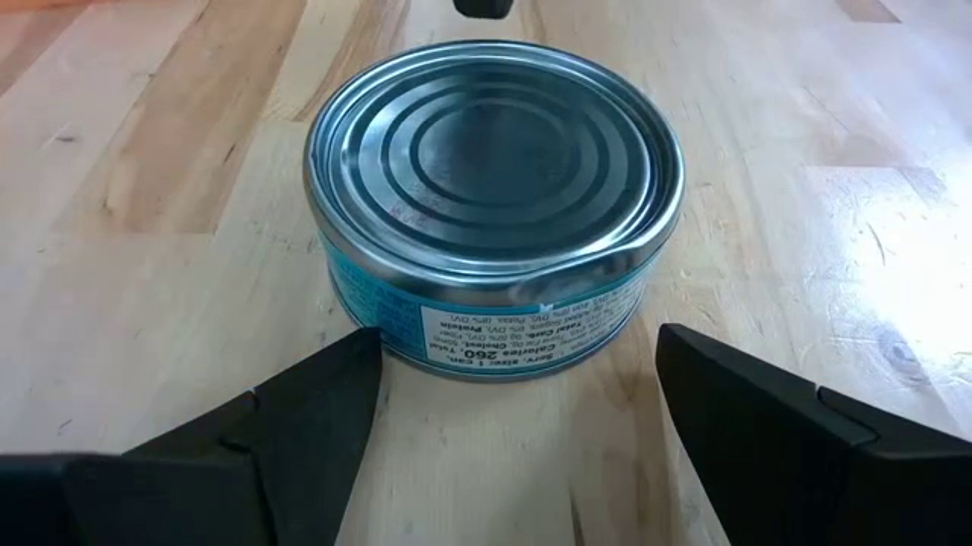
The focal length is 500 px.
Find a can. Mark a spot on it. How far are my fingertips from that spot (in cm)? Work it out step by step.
Where the fingertips would meet: pixel (531, 353), depth ≈ 10.9 cm
Can: pixel (494, 182), depth ≈ 10.1 cm
Ahead = object depth − fingertip depth = 10.1 − 10.9 = -0.8 cm
Right of the fingertips ≈ -0.8 cm
Down from the fingertips ≈ -3.6 cm
Total distance = √(ahead² + right² + down²) = √((-0.8)² + (-0.8)² + (-3.6)²) = 3.8 cm
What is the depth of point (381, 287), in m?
0.09
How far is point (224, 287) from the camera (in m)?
0.12
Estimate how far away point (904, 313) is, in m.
0.13
